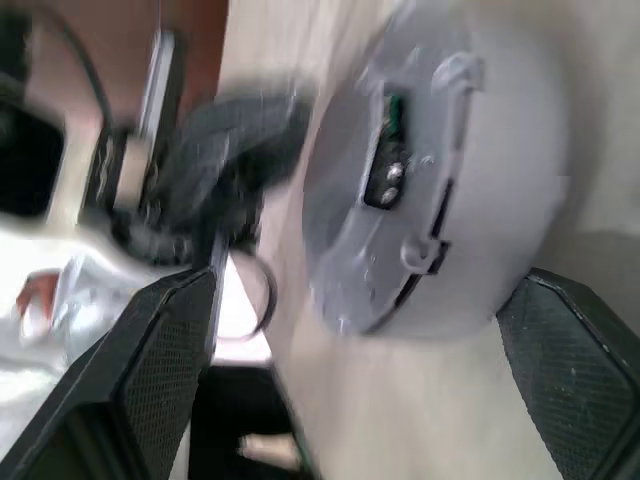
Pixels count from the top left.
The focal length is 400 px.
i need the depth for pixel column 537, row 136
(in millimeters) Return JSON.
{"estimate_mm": 73}
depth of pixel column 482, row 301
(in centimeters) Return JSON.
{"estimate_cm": 8.4}
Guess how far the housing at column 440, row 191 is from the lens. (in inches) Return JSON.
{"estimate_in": 2.9}
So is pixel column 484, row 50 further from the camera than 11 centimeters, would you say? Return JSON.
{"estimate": false}
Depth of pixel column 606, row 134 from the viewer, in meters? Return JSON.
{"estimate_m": 0.083}
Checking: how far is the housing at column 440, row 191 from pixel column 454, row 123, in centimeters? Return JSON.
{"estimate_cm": 1.3}
